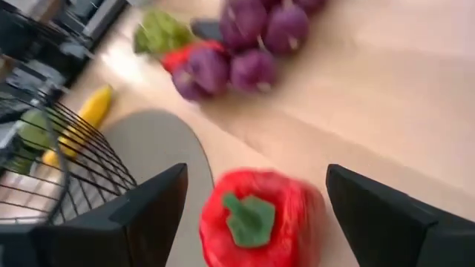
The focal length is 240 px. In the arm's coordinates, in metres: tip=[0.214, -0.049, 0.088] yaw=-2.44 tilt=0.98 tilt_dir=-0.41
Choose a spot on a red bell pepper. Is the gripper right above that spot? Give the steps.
Red bell pepper: at (259, 215)
Spot straight below the gripper: (291, 190)
Error right in the image ≈ -0.017 m
Error up in the image ≈ -0.013 m
Image right, in the arm's axes = (cos(yaw), sin(yaw)) = (cos(-2.44), sin(-2.44)) = (-0.764, -0.645)
Image up, in the arm's axes = (-sin(yaw), cos(yaw)) = (0.645, -0.764)
Move = error right × image right + error up × image up = -0.017 × (-0.764, -0.645) + (-0.013) × (0.645, -0.764) = (0.005, 0.021) m
Target = tip + move = (0.214, -0.049) + (0.005, 0.021) = (0.219, -0.028) m
Distance to move = √(0.005² + 0.021²) = 0.022 m
Lined up (within 0.02 m)? 0.022 ≥ 0.02, so no
